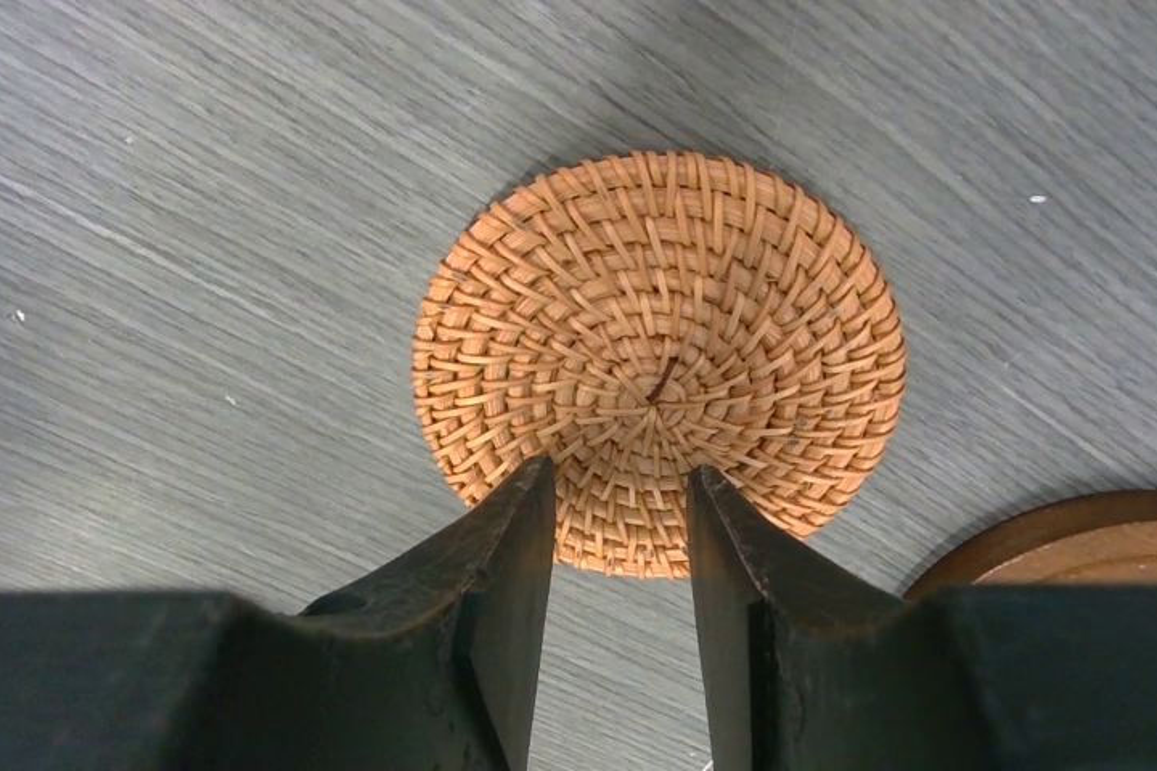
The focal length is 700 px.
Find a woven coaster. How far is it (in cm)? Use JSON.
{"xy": [658, 333], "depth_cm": 13.7}
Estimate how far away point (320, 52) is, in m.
0.120
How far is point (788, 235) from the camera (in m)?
0.128
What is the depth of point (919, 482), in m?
0.157
